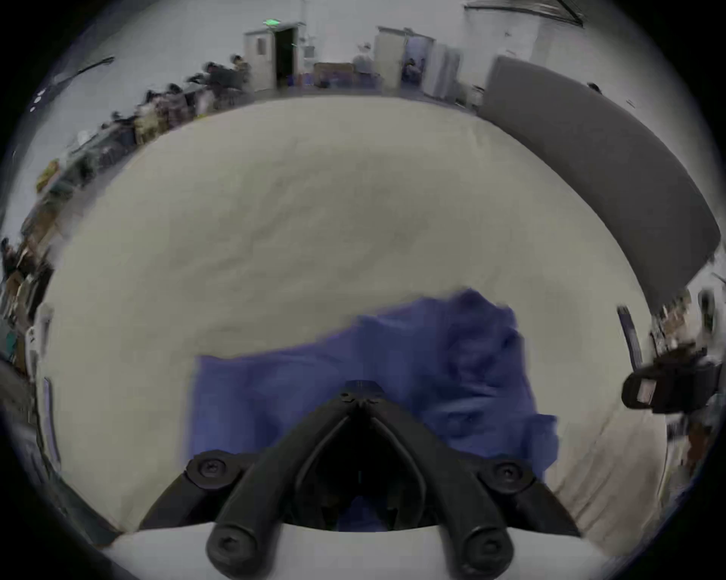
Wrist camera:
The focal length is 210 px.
the surface at x=252, y=122 to the surface at x=282, y=252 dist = 62 cm
Distance (the surface at x=441, y=209, the surface at x=275, y=162) = 30 cm
sensor-to-surface at x=282, y=252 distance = 22 cm
measured depth of the surface at x=441, y=209 = 28 cm
